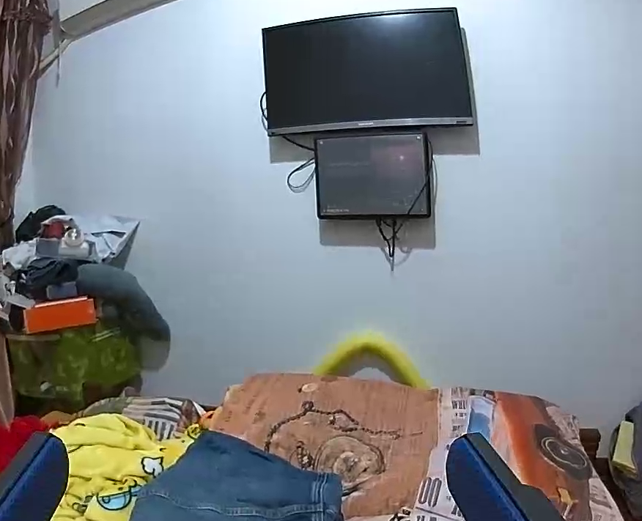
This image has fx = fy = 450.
What's the distance from my viewpoint to the surface at (19,304)?
Answer: Close to 147 centimetres.
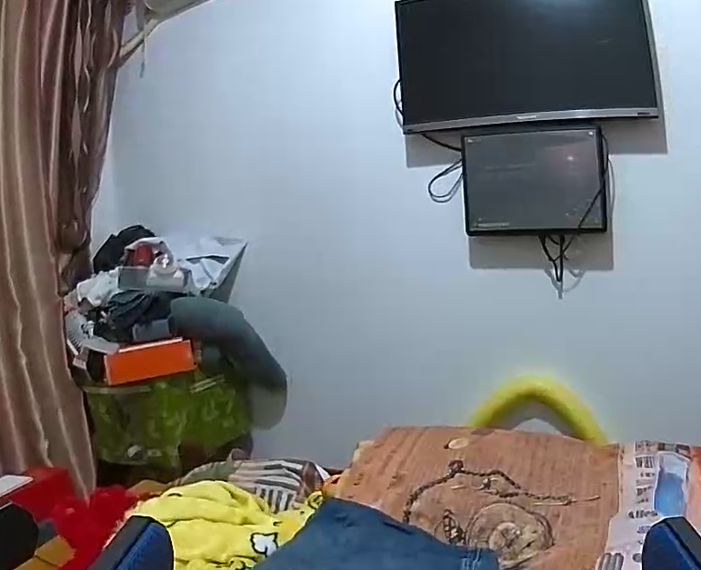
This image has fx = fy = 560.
What's the distance from my viewpoint to the surface at (147,335)?
Answer: Close to 163 centimetres.
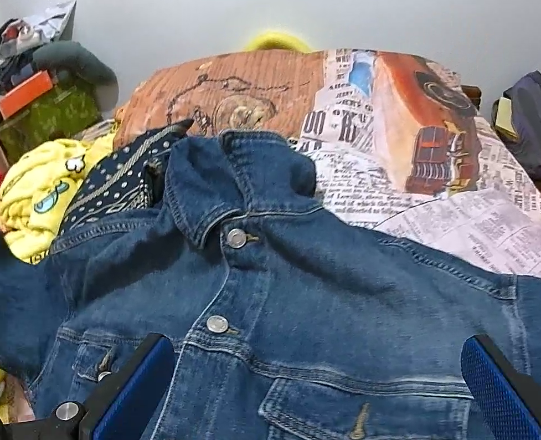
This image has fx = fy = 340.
What's the distance from my viewpoint to the surface at (340,238)?
Answer: Close to 29 centimetres.
